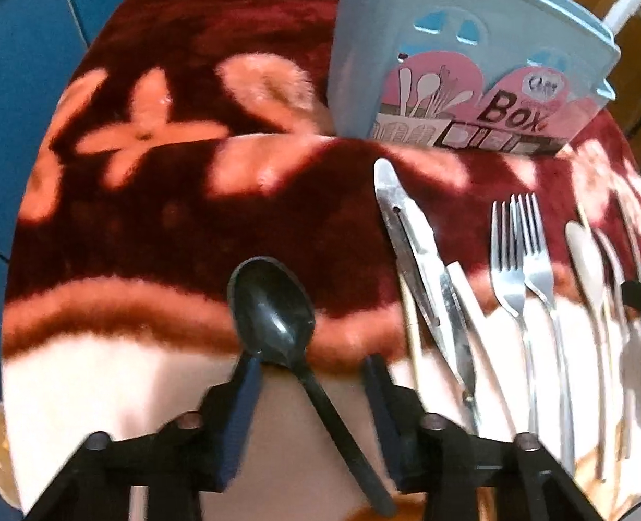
Need the camera-distance difference: the spot at pixel <95, 338> minus the spot at pixel <450, 421>.
Options: 10 centimeters | 2 centimeters | 4 centimeters | 6 centimeters

4 centimeters

please estimate depth for the spot at pixel <316, 155>
Options: 4 centimeters | 7 centimeters | 15 centimeters | 10 centimeters

15 centimeters

From the camera's point of view, is the spot at pixel <255, 37> more than 11 centimeters away?
Options: No | Yes

Yes

Between the spot at pixel <197, 281> and the spot at pixel <416, 306>, how far is it?
Options: 15 centimeters | 9 centimeters | 6 centimeters

9 centimeters

Camera-to-spot at pixel <197, 281> range?
Options: 13 centimeters | 4 centimeters | 7 centimeters

13 centimeters

